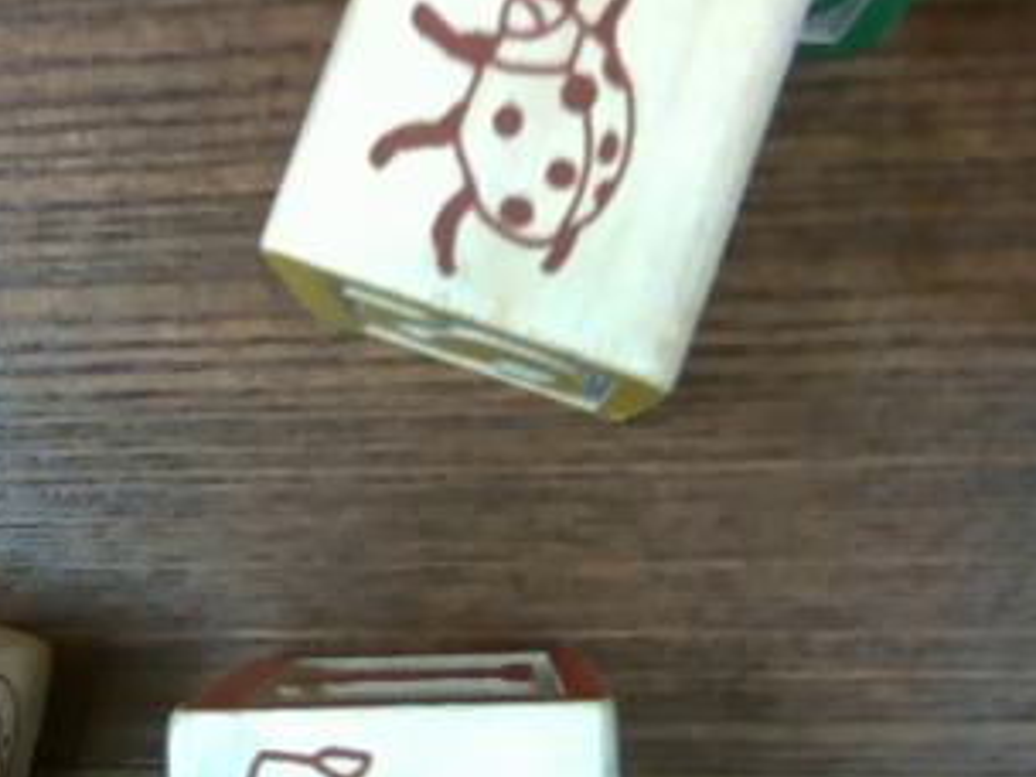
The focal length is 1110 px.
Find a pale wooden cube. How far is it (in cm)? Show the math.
Pixel: (560, 63)
Edges: (328, 60), (736, 204)
Size in pixels = √((736 - 328)² + (204 - 60)²) = 433 px
True size ≈ 3.0 cm
Depth = focal length × true size / size in pixels = 1110 × 3.0 / 433 = 7.7 cm
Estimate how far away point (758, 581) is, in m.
0.102
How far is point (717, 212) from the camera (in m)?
0.076
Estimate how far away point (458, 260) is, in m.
0.076
